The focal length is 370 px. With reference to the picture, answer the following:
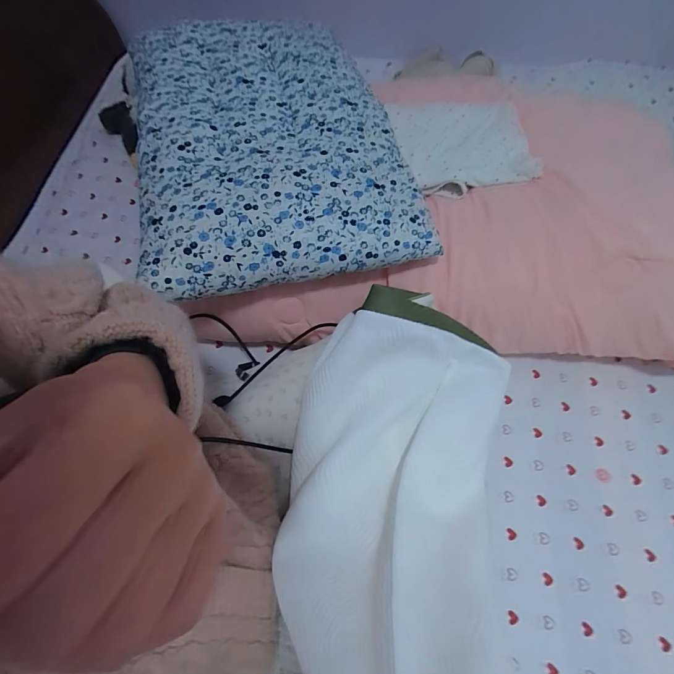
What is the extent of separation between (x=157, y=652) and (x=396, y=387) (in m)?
0.305

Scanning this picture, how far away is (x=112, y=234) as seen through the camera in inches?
28.58

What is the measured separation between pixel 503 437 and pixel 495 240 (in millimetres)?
301

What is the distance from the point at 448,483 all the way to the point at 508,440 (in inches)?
8.23

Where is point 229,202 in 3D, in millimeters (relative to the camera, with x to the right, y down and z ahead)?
(-128, -159, 437)

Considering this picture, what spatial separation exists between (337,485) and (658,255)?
0.497 meters

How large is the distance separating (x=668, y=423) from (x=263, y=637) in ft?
2.108

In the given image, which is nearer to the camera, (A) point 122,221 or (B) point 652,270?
(B) point 652,270

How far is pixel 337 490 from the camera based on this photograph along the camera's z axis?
39.0cm

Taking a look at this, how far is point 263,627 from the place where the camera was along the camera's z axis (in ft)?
1.120

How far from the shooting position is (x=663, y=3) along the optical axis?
879mm

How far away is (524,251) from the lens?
20.43 inches

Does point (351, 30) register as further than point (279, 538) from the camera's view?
Yes

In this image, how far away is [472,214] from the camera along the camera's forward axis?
54.9 centimetres

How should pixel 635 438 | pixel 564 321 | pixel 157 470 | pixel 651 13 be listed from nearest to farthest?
pixel 157 470 < pixel 564 321 < pixel 635 438 < pixel 651 13

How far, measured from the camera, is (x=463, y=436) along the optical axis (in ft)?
1.443

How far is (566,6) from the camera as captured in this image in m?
0.862

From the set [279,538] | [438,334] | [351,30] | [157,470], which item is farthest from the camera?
[351,30]

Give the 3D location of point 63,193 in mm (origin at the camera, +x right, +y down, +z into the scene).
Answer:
(-564, -296, 761)

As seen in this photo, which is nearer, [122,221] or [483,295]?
[483,295]

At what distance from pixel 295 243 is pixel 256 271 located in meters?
0.057

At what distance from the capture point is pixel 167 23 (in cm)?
58.3

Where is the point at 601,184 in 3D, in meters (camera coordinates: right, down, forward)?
(0.380, -0.219, 0.531)
